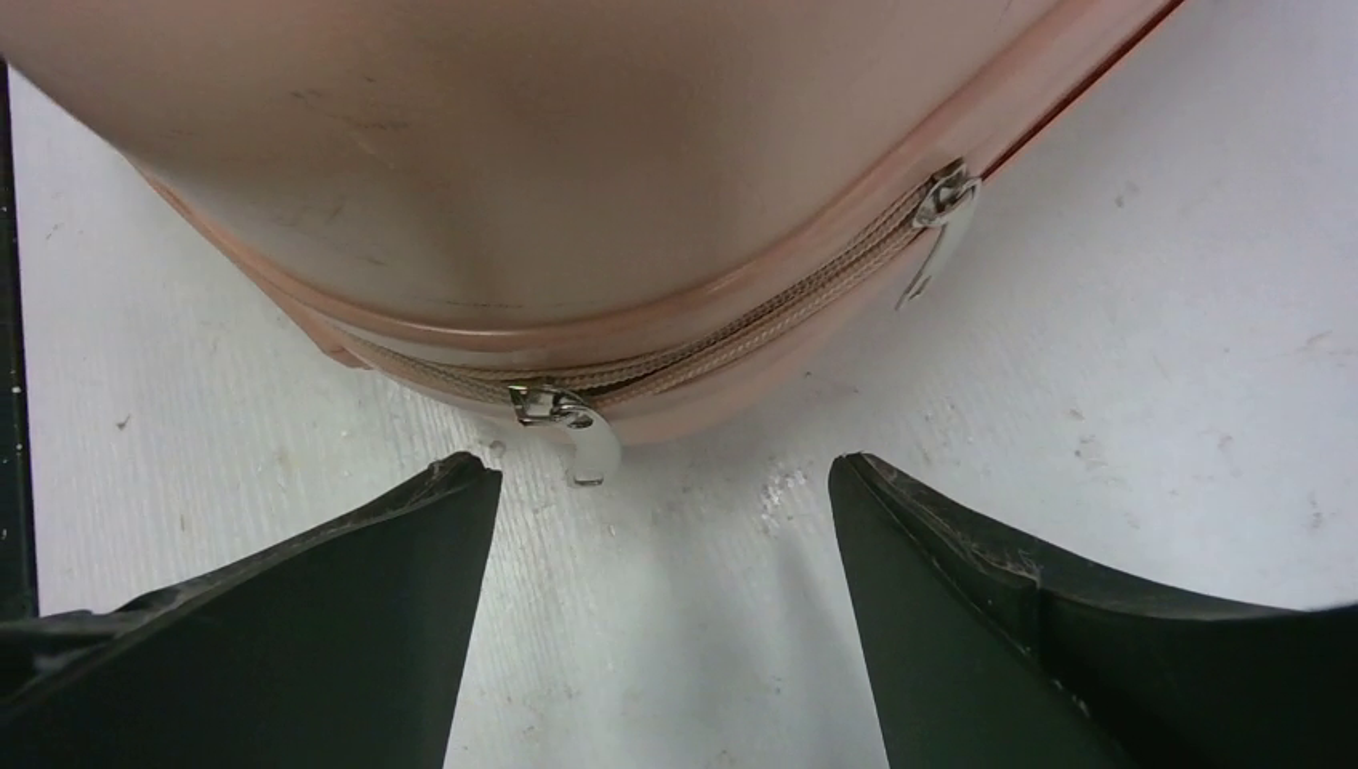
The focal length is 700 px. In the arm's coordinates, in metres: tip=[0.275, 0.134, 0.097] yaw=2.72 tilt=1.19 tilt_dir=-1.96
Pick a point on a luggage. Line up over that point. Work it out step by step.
Luggage: pixel (567, 204)
Going straight down, the gripper lands at: (685, 521)
Error right in the picture: about -0.005 m
Error up in the picture: about 0.022 m
Picture right, in the arm's axes = (cos(yaw), sin(yaw)) = (cos(2.72), sin(2.72)) = (-0.912, 0.409)
Picture up, in the arm's axes = (-sin(yaw), cos(yaw)) = (-0.409, -0.912)
Move = error right * picture right + error up * picture up = -0.005 * (-0.912, 0.409) + 0.022 * (-0.409, -0.912) = (-0.004, -0.022) m
Target = tip + move = (0.275, 0.134) + (-0.004, -0.022) = (0.271, 0.112) m
Distance to move = sqrt((-0.004)^2 + (-0.022)^2) = 0.022 m
Lined up already (within 0.02 m)? 0.022 >= 0.02, so no
